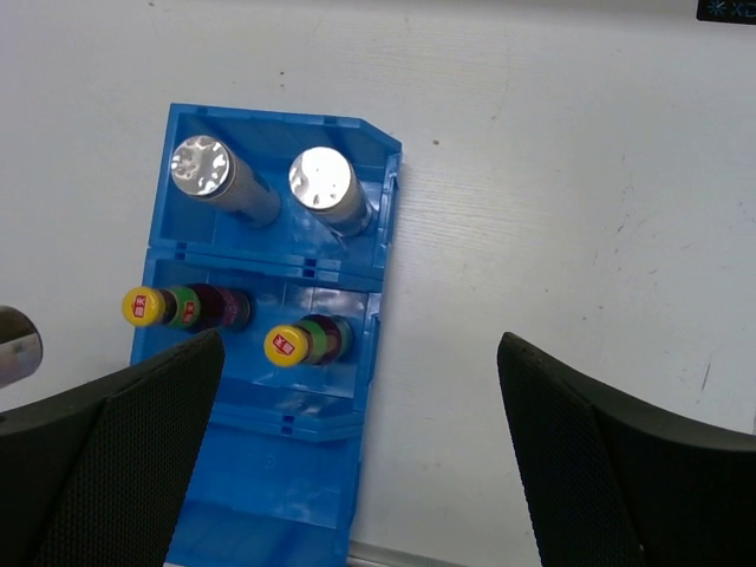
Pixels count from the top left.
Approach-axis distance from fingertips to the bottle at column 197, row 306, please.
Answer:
18.2 centimetres.
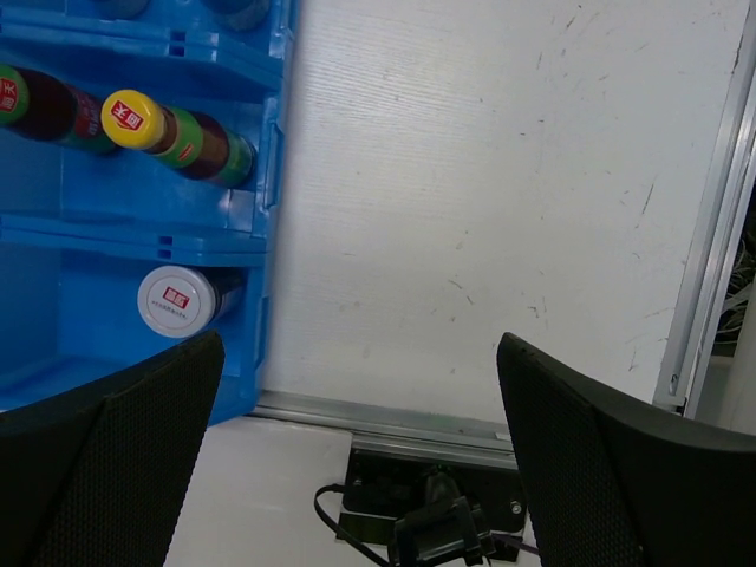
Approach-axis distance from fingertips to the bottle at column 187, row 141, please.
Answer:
19.7 centimetres.
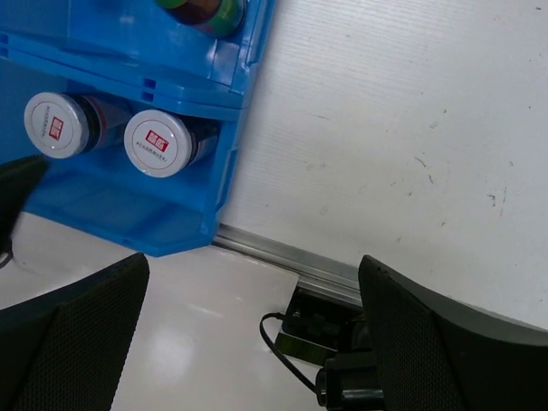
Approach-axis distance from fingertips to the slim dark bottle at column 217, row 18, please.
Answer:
24.7 centimetres.
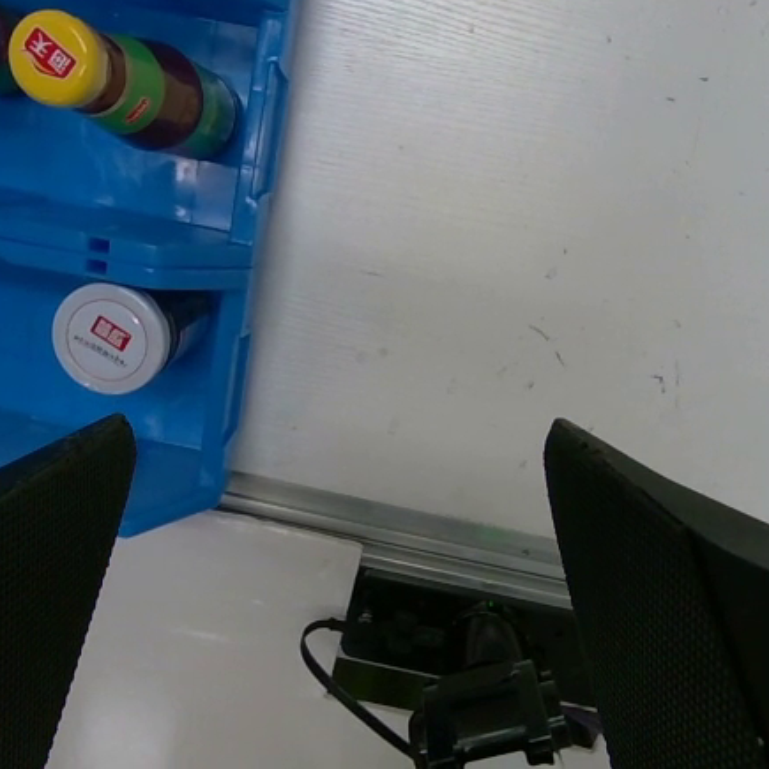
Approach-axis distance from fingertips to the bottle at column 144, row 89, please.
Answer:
19.3 centimetres.
